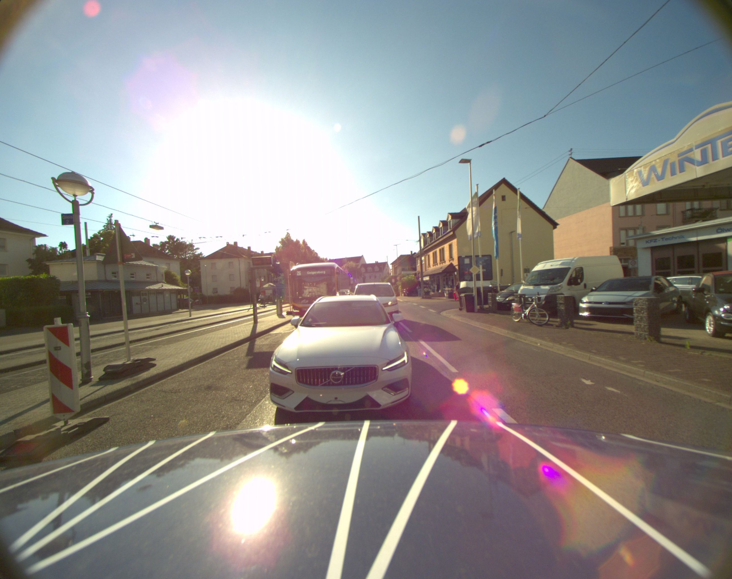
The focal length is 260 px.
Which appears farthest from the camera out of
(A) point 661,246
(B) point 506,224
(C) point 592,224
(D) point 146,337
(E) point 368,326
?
(C) point 592,224

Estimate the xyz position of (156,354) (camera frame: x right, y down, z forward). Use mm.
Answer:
(-6555, 1919, 7964)

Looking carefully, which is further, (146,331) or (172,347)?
(146,331)

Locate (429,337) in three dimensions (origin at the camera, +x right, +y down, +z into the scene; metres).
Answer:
(2.11, 1.52, 8.70)

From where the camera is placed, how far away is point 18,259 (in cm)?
3013

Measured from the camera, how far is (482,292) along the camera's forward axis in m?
15.5

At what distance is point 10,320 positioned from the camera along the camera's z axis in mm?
17125

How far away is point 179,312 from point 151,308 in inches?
99.6

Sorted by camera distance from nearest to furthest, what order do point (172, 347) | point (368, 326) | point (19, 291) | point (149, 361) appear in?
point (368, 326) < point (149, 361) < point (172, 347) < point (19, 291)

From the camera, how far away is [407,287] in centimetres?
4277

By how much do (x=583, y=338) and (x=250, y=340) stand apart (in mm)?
10291

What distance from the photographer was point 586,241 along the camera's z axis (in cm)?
3264

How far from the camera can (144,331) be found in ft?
46.7

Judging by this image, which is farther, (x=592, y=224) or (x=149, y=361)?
(x=592, y=224)

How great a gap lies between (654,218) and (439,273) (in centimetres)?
2421

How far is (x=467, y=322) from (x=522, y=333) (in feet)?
10.2

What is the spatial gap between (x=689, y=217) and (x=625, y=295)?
34847 millimetres

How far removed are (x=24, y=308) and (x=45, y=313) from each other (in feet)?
6.44

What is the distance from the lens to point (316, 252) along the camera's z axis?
78.3 metres

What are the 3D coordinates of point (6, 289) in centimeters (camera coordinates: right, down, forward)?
(-2605, -24, 1856)

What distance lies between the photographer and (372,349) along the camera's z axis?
337cm

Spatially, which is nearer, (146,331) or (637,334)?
(637,334)

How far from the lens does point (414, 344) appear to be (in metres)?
7.63
